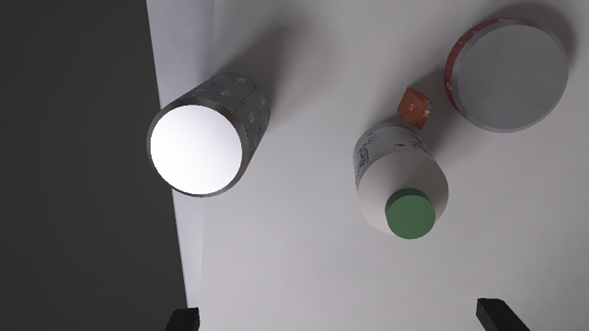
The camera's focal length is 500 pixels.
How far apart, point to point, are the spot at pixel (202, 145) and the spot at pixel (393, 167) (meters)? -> approximately 0.126 metres
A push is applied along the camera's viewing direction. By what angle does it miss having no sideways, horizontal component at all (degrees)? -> approximately 18 degrees
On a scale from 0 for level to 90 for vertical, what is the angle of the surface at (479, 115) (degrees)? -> approximately 1 degree
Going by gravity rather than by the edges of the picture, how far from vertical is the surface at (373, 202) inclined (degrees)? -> approximately 36 degrees
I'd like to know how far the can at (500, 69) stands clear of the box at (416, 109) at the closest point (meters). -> approximately 0.017 metres
